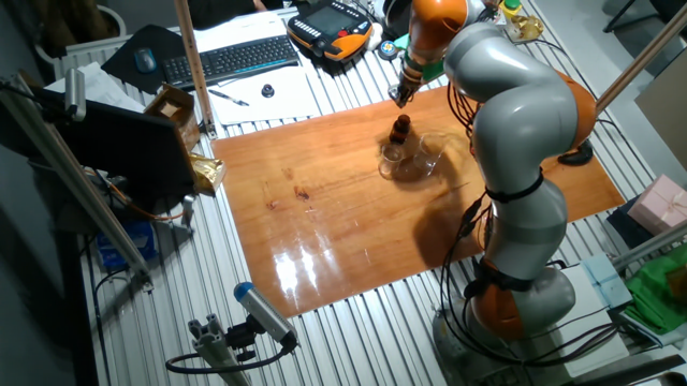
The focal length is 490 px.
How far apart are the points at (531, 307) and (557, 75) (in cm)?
43.7
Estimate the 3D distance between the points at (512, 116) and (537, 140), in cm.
5.9
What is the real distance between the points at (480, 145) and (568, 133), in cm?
14.3
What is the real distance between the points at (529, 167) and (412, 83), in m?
0.551
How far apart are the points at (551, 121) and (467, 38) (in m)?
0.265
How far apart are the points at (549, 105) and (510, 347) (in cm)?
49.4
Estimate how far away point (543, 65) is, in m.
0.894
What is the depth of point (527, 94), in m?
0.823
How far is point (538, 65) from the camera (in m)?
0.893
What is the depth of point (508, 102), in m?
0.819
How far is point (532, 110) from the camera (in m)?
0.800
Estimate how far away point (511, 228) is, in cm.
90.5
